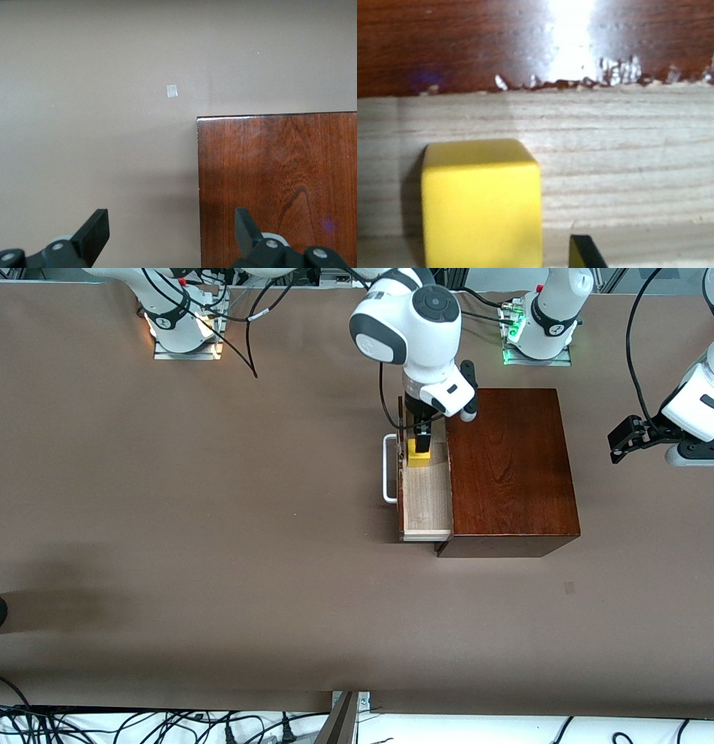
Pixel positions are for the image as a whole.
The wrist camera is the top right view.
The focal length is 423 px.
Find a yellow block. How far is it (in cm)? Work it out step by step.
Location: (481, 207)
Opposite edges: (421, 213), (540, 207)
Size in pixels = sqrt((540 - 421)^2 + (213 - 207)^2) = 119 px
Actual size: about 4.9 cm
Distance from the camera = focal length * actual size / size in pixels = 423 * 4.9 / 119 = 17.4 cm
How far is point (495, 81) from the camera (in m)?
0.13
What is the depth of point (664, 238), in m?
0.22
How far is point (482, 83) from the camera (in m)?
0.13
